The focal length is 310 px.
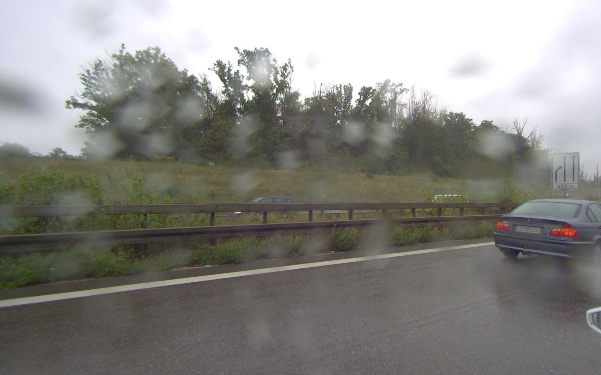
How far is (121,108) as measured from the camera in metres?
39.2

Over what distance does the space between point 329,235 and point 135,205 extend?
176 inches

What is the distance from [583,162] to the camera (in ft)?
56.2

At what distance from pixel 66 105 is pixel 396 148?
192 feet

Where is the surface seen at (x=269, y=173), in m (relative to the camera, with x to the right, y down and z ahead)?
(-4.31, -1.99, 39.89)

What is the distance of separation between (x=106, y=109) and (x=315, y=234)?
1630 inches

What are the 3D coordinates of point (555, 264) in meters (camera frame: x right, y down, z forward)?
(4.72, 1.35, 5.75)

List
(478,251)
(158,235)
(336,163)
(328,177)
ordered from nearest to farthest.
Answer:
(158,235), (478,251), (328,177), (336,163)

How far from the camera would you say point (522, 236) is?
618 cm

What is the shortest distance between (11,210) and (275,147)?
51.2 m

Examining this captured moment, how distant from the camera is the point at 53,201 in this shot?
18.8 ft

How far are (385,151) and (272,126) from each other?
26.8m

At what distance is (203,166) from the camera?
37405 millimetres

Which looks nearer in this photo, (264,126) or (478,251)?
(478,251)

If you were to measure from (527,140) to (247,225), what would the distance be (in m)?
19.3

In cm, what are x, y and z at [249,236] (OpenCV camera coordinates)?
(-120, 101, 691)

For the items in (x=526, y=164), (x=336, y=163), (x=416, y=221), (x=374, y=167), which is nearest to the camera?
(x=416, y=221)

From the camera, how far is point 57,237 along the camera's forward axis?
5386 millimetres

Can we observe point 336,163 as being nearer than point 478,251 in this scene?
No

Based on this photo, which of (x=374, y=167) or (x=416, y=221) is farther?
(x=374, y=167)

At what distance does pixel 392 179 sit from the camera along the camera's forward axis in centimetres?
5138

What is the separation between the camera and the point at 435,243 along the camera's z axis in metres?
9.48

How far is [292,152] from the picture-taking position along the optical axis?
67.0 meters
